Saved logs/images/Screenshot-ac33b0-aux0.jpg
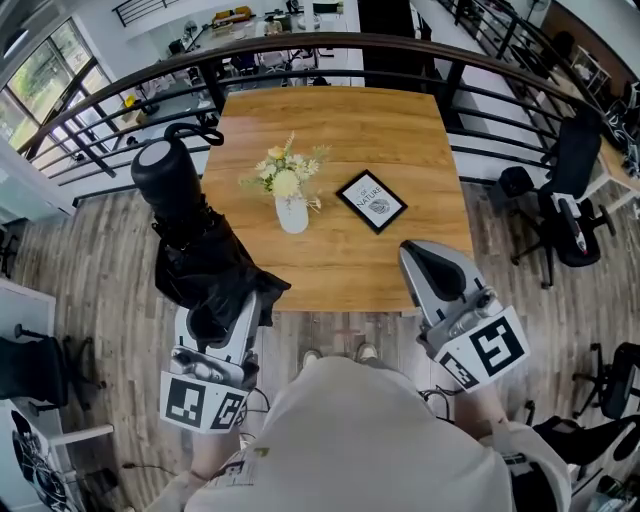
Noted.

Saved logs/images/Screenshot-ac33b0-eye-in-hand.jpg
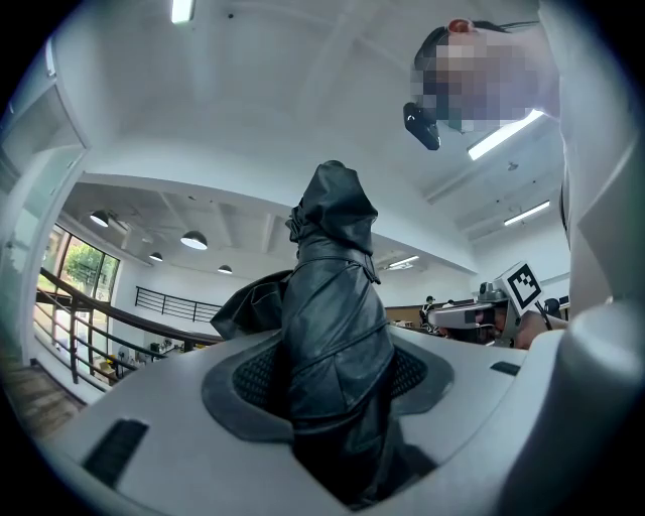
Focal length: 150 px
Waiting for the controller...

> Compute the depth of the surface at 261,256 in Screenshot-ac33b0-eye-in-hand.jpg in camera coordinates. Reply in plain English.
6.67 meters from the camera.
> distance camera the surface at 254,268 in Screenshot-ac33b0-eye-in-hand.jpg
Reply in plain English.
Depth: 6.44 meters.
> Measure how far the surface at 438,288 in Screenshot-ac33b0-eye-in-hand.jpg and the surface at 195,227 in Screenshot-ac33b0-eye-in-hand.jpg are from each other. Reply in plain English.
Approximately 8.93 meters.
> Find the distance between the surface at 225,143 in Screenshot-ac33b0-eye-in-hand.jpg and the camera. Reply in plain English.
Looks like 1.28 meters.
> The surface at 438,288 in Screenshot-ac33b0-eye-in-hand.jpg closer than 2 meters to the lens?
No
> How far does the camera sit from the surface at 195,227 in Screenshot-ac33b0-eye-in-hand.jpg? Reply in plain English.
Looks like 4.19 meters.
